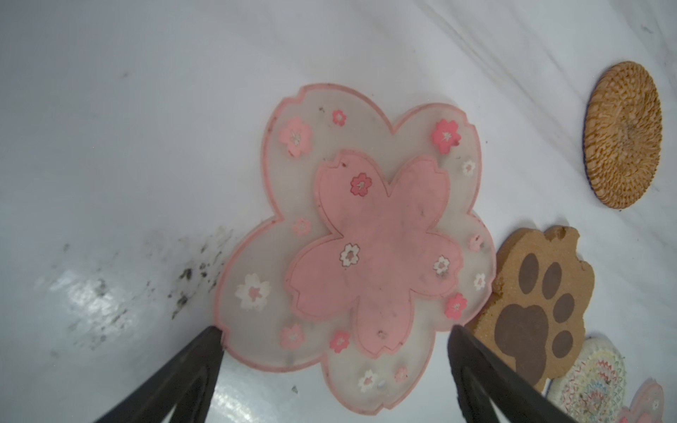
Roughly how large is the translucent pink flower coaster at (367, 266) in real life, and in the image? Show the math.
Actual size ≈ 13.1 cm
Edges: (326, 381), (408, 112)
Size in pixels = √((408 - 326)² + (381 - 112)²) = 281 px
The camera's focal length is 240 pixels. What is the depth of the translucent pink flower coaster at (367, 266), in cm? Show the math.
Depth = focal length × actual size / size in pixels = 240 × 13.1 / 281 = 11.2 cm
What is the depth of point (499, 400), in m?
0.068
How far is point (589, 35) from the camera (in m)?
0.170
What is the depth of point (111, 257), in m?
0.084
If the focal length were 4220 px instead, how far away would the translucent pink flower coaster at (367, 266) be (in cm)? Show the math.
Depth = focal length × actual size / size in pixels = 4220 × 13.1 / 281 = 196.7 cm
